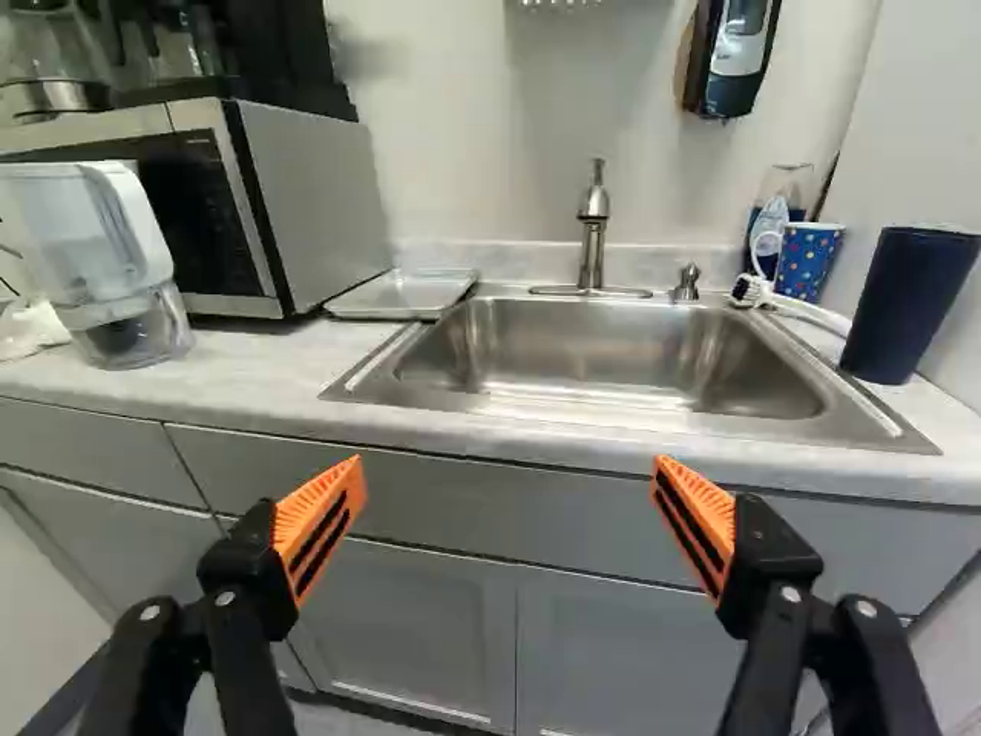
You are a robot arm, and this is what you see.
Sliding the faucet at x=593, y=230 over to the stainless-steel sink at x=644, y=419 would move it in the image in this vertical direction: down.
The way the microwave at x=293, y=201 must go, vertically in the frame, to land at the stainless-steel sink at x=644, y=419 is down.
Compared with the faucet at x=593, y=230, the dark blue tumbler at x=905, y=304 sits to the right in the photo.
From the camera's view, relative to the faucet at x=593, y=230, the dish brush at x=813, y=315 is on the right.
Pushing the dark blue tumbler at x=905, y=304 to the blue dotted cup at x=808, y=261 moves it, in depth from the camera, farther
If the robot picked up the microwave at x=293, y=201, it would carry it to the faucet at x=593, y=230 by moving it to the right in the frame.
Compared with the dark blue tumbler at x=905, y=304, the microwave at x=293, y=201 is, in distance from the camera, farther.
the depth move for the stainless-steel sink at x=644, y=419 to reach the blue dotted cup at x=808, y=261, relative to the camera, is farther
